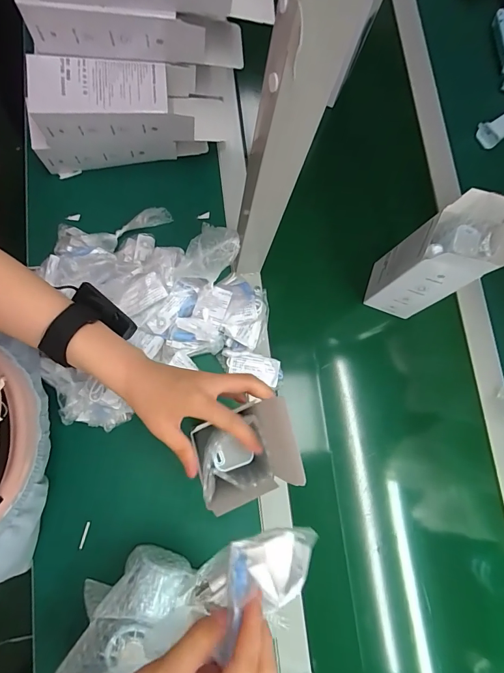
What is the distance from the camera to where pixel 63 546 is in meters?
0.443

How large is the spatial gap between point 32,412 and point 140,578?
0.731ft

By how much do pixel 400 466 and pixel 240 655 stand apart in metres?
0.778

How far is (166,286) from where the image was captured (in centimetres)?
44.8

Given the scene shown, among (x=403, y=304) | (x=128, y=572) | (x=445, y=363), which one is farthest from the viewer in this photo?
(x=445, y=363)

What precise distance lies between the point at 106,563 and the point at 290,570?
0.315 metres

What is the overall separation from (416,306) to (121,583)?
512 millimetres

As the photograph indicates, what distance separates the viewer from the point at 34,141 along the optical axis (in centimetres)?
47.6

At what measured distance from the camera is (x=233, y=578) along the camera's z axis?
0.236 metres

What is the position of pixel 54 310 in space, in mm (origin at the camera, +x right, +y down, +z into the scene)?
(-183, -22, 326)

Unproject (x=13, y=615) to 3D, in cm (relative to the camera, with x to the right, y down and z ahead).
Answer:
(-28.6, 33.5, 40.2)

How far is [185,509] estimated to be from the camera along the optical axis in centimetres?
46.9

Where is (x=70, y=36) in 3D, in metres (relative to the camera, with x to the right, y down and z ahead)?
(-0.205, -0.332, 0.413)

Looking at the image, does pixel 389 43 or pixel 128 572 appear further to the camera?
pixel 389 43

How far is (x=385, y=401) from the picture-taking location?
92.2 centimetres

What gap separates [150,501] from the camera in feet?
1.541

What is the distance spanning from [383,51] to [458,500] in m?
0.843

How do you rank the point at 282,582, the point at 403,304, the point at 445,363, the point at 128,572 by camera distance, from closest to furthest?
the point at 282,582 → the point at 128,572 → the point at 403,304 → the point at 445,363

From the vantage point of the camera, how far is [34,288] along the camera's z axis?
0.322m

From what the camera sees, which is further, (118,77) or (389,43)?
(389,43)

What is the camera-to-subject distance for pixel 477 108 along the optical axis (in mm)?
710

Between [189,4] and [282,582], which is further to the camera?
[189,4]

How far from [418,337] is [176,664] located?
76.1 cm
